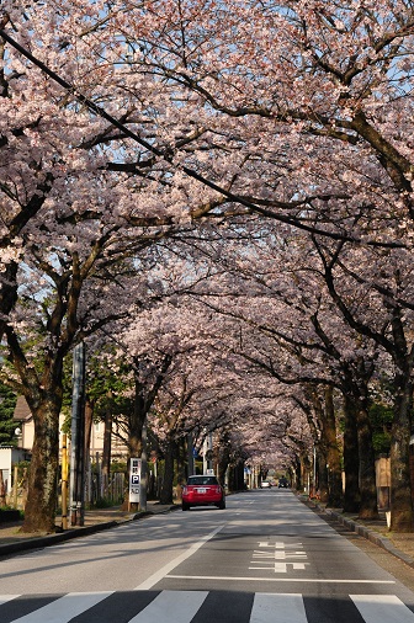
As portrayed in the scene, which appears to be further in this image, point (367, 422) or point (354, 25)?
point (367, 422)

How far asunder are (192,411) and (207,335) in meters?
20.9

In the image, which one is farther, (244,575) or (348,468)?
(348,468)

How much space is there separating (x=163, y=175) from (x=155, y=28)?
15.4 feet

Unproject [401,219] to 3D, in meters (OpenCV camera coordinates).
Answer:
(3.68, -1.74, 19.96)

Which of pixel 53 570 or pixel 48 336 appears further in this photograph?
pixel 48 336

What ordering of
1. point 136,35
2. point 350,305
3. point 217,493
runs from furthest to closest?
1. point 217,493
2. point 350,305
3. point 136,35

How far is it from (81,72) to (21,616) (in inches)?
391

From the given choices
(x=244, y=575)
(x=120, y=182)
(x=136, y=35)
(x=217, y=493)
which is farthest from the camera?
(x=217, y=493)

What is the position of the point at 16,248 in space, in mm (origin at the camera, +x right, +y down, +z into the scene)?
(-3197, -1066, 17724)

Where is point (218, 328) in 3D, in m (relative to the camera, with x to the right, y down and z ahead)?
(0.45, 0.64, 40.53)

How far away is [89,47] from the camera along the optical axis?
681 inches

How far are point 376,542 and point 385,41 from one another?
10.9m

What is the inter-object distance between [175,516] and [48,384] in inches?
611

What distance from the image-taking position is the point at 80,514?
2761 centimetres

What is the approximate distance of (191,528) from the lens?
28.2 meters

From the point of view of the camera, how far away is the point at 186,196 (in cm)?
2087

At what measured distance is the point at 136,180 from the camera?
2270 centimetres

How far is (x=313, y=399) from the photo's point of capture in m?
49.0

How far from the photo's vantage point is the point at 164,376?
4366 centimetres

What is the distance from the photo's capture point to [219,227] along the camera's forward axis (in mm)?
22785

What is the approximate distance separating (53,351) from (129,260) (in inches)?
378

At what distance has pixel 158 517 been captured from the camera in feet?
124
